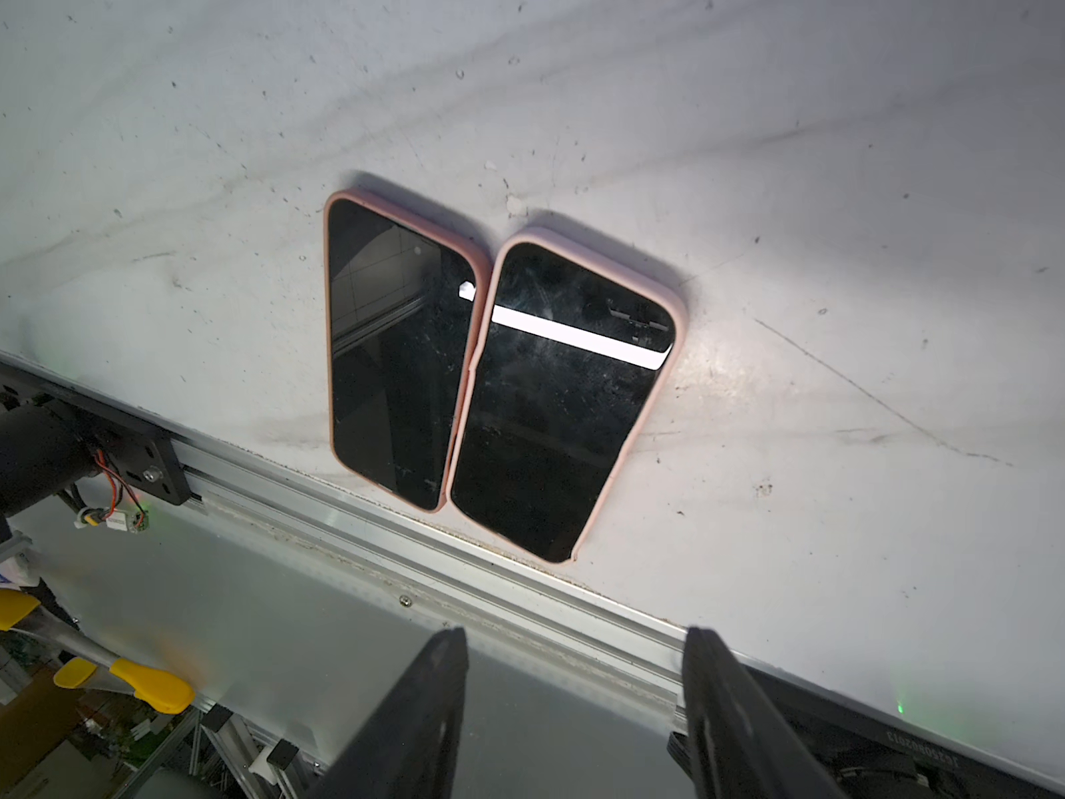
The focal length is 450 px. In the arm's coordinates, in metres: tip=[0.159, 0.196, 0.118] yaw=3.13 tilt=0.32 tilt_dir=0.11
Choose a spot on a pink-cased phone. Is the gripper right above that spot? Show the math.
Pink-cased phone: at (354, 195)
Where the gripper would land: (661, 403)
Gap right in the image ≈ -0.126 m
Gap up in the image ≈ 0.071 m
Image right, in the arm's axes = (cos(yaw), sin(yaw)) = (cos(3.13), sin(3.13)) = (-1.000, 0.012)
Image up, in the arm's axes = (-sin(yaw), cos(yaw)) = (-0.012, -1.000)
Move = gap right × image right + gap up × image up = -0.126 × (-1.000, 0.012) + 0.071 × (-0.012, -1.000) = (0.125, -0.073) m
New position = tip + move = (0.159, 0.196) + (0.125, -0.073) = (0.284, 0.123) m
Length of the move = √(0.125² + (-0.073)²) = 0.145 m
Lined up (within 0.02 m)? 0.145 ≥ 0.02, so no
